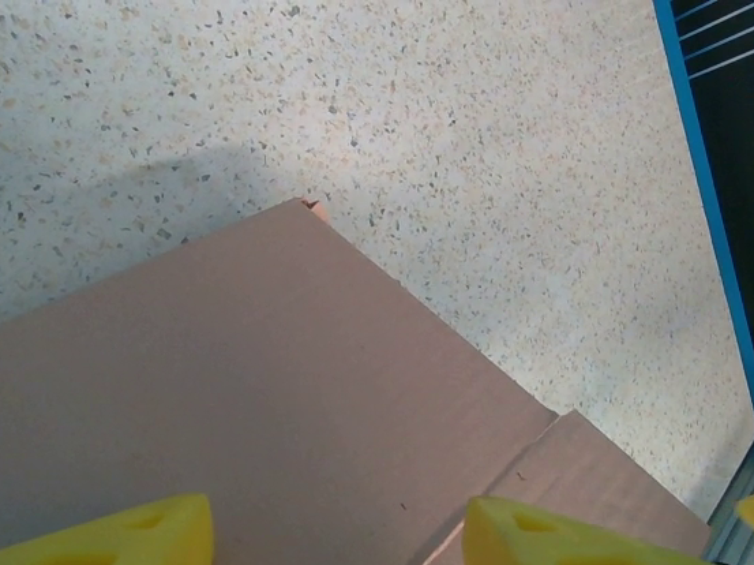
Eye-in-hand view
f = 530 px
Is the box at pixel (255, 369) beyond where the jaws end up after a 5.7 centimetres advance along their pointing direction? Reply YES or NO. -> NO
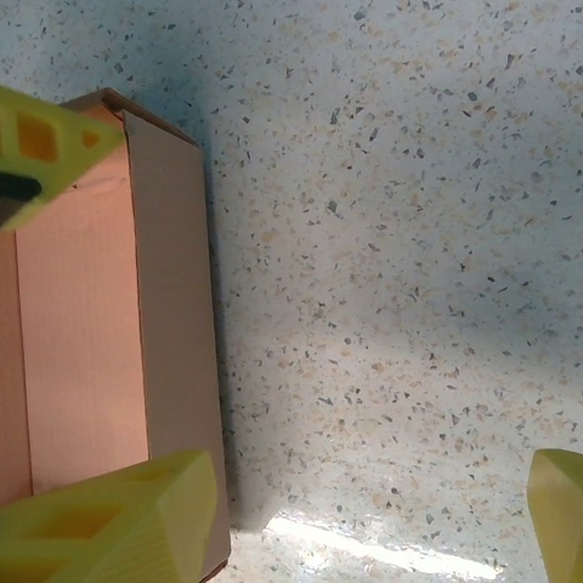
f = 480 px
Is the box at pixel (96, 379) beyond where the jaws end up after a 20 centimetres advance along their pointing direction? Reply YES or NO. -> NO
